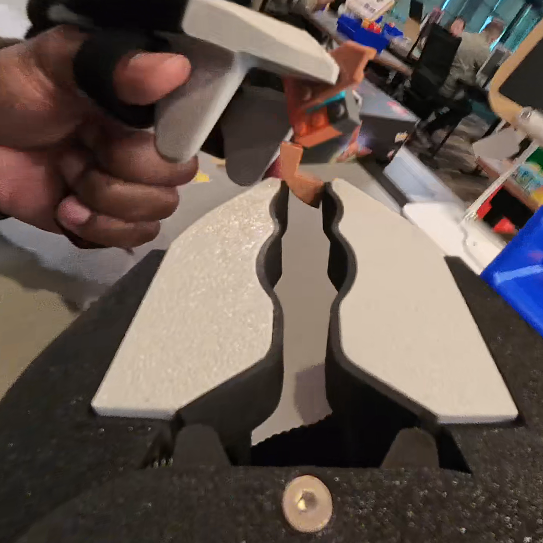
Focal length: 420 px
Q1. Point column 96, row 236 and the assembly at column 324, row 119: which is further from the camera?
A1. point column 96, row 236

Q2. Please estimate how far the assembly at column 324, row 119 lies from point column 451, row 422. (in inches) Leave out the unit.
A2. 4.3

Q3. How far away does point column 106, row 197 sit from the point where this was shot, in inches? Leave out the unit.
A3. 7.4

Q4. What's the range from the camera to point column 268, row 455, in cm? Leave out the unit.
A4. 20.3

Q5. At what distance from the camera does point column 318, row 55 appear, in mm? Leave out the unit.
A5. 129

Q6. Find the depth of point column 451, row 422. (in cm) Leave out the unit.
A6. 6.5

